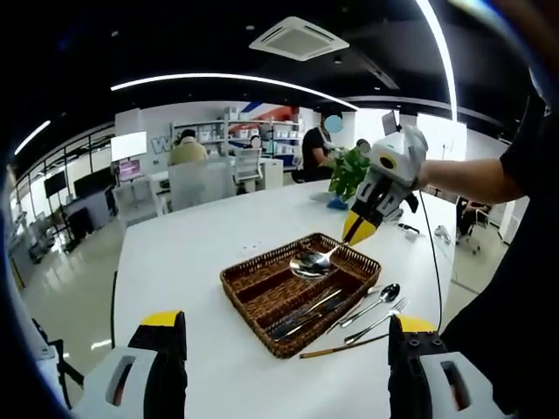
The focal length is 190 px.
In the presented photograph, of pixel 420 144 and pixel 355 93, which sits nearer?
pixel 420 144

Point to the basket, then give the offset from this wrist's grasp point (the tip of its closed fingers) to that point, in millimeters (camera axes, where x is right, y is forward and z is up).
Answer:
[253, 310], offset (-79, 252, -134)

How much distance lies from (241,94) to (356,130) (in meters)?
3.526

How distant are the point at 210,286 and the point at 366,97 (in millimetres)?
5434

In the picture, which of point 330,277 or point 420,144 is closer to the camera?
point 420,144

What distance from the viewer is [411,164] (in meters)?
0.195

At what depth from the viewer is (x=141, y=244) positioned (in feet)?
1.921

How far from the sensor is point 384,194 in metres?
0.259

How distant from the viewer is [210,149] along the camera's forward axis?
3.924 m

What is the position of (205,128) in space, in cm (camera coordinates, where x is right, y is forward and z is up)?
(-204.4, 366.7, 238.4)

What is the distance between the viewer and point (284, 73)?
122.55 inches

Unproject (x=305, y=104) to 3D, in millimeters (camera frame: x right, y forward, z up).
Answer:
(462, 4765, 3787)

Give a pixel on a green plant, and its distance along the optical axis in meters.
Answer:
(348, 172), 0.804 meters

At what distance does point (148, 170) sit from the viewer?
3274 mm

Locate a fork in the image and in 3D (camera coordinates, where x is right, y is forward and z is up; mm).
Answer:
[355, 337], at (133, 314, -226)

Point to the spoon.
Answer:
(307, 262)

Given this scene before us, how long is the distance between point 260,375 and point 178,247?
0.536 metres

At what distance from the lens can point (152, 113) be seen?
2.811 metres

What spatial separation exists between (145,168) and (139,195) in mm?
2906

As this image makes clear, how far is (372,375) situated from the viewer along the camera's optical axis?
0.231 meters
